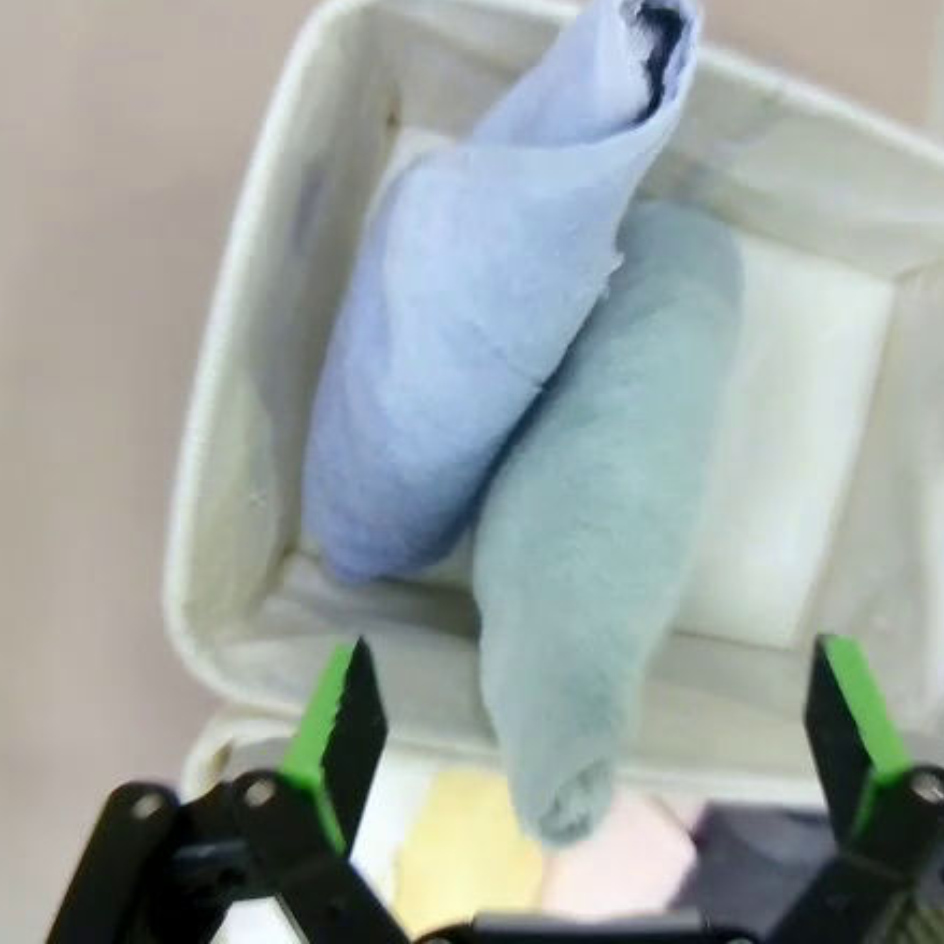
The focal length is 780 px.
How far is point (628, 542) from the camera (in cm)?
21.7
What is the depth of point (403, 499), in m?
0.280
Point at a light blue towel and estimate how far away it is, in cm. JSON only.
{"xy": [487, 261], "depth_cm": 20.1}
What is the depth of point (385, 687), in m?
0.237
